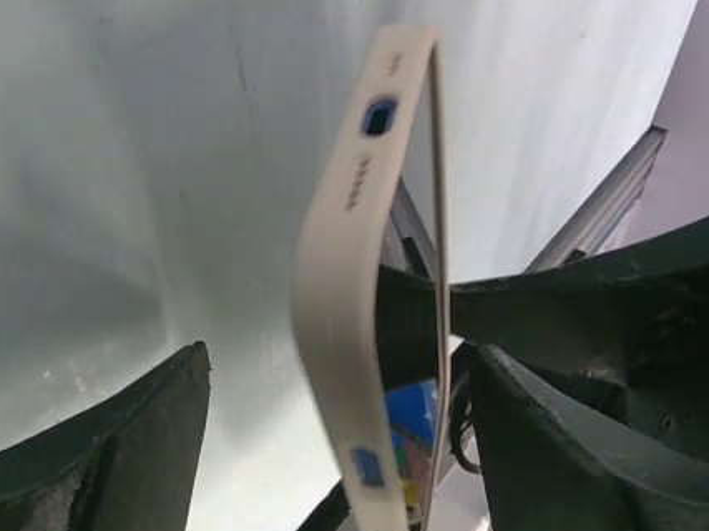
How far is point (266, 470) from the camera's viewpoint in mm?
235

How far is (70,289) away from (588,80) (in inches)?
12.64

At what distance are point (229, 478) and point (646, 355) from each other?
140mm

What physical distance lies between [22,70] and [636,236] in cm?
74.0

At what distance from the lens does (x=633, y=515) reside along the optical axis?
0.064m

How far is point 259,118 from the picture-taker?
0.490ft

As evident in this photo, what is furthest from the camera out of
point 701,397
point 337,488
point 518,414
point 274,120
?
point 337,488

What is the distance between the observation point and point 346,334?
0.092m

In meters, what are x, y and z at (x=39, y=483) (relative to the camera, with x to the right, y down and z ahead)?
(-0.036, 0.025, 0.071)

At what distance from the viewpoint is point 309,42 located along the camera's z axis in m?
0.152

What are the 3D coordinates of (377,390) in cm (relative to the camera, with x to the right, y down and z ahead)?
(0.4, 2.0, 10.1)

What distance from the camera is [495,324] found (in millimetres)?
201

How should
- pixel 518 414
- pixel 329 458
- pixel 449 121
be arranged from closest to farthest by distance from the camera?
pixel 518 414 < pixel 449 121 < pixel 329 458

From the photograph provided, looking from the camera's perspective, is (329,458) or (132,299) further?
(329,458)

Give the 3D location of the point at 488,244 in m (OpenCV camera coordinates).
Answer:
(0.071, -0.011, 0.344)

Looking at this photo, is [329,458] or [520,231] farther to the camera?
[520,231]

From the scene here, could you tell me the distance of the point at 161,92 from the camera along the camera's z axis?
123 mm

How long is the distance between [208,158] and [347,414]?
2.61 inches

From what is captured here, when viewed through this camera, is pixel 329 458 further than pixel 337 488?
No

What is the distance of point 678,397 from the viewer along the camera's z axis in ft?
0.625

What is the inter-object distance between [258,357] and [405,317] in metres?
0.047

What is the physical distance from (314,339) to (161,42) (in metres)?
0.064

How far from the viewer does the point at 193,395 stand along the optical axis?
0.441 ft
